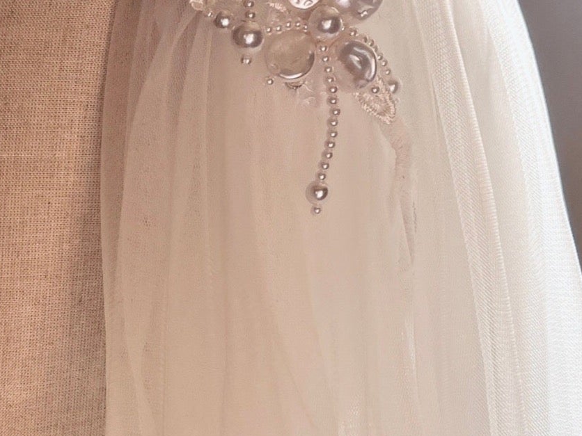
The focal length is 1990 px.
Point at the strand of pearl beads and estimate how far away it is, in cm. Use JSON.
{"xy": [328, 143], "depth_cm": 54.9}
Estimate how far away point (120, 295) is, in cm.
56.1
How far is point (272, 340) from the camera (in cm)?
55.5
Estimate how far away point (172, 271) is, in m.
0.558
